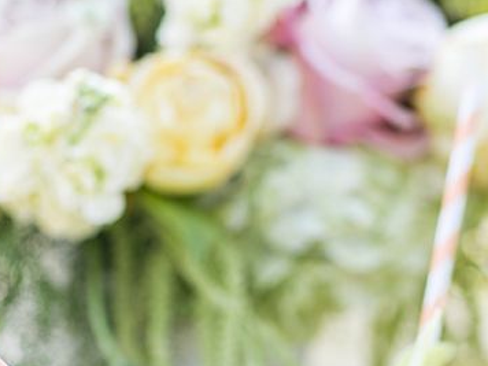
Is the distance from the camera to the orange and white striped straw at (451,214) smaller than the distance from the camera to the lavender rose at (361,58)? yes
Estimate how far from the lens the spot at (191,192) is. (in millimeters) Tell me briefly. The spot at (191,192) is at a depth of 1077 mm.
Give the depth of the spot at (102,365) relative to the camera. (in millimeters) Answer in a sentence. The estimated depth of the spot at (102,365) from the camera is 1084 mm.
What depth would a depth sensor at the camera report for the spot at (13,2)? (in millimeters) Answer in a sentence. The picture puts the spot at (13,2) at a depth of 1075 mm.
quick q: the spot at (3,314) under 530 mm from the cam? no
Distance between the orange and white striped straw at (451,214) and the lavender rose at (361,58) please
(in millimeters) Answer in a sentence. From the orange and white striped straw at (451,214) to the lavender rose at (361,58) it is 172 mm.
